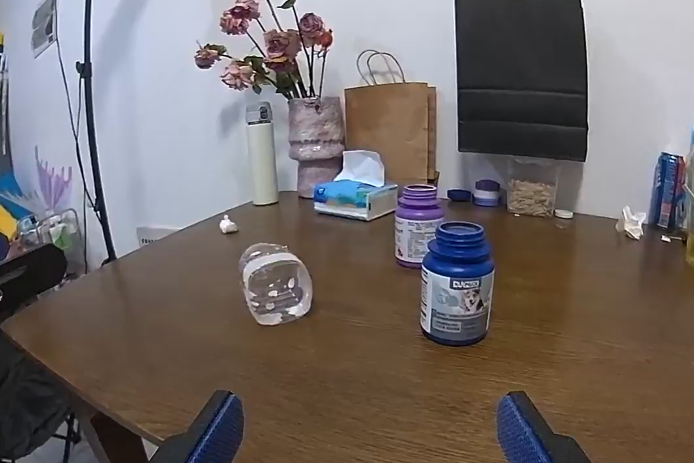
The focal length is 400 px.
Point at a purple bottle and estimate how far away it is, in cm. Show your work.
Location: (417, 218)
Opposite edges: (416, 268), (421, 185)
Span in the image = sqrt((421 - 416)^2 + (268 - 185)^2) = 83 px
True span: about 10.4 cm
Depth = focal length * true span / span in the image = 400 * 10.4 / 83 = 50.1 cm
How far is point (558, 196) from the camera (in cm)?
80.7
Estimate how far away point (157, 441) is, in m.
0.24
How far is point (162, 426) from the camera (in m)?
0.26
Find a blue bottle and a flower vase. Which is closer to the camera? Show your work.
Blue bottle: at (458, 274), depth: about 32.1 cm
Flower vase: at (316, 121), depth: about 83.9 cm
Compare the depths: 32.1 < 83.9
Answer: blue bottle
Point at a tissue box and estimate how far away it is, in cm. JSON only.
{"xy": [345, 197], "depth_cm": 73.0}
